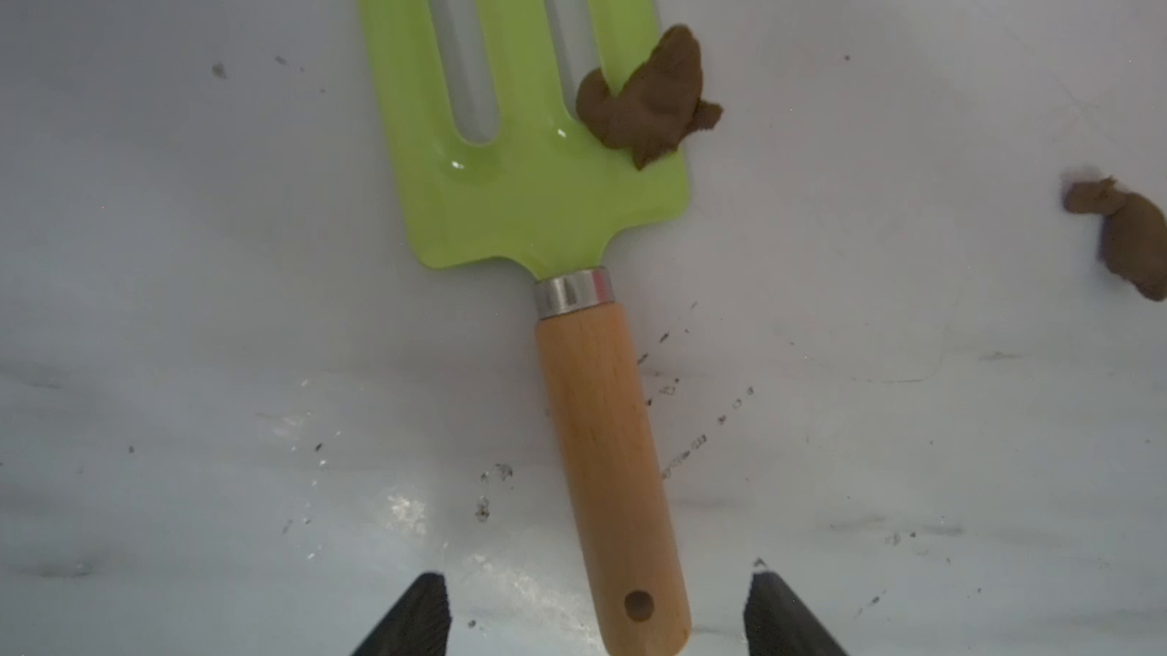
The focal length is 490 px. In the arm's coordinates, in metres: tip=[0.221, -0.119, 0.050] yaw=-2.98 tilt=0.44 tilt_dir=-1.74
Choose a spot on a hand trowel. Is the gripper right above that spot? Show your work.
Hand trowel: pixel (550, 205)
Spot straight below the gripper: (591, 566)
Offset right in the image: about -0.008 m
Offset up in the image: about 0.076 m
Image right, in the arm's axes = (cos(yaw), sin(yaw)) = (cos(-2.98), sin(-2.98)) = (-0.987, -0.161)
Image up, in the arm's axes = (-sin(yaw), cos(yaw)) = (0.161, -0.987)
Move = offset right * image right + offset up * image up = -0.008 * (-0.987, -0.161) + 0.076 * (0.161, -0.987) = (0.020, -0.074) m
Target = tip + move = (0.221, -0.119) + (0.020, -0.074) = (0.241, -0.193) m
Length of the move = sqrt(0.020^2 + (-0.074)^2) = 0.077 m
Lined up (within 0.02 m)? 0.077 >= 0.02, so no
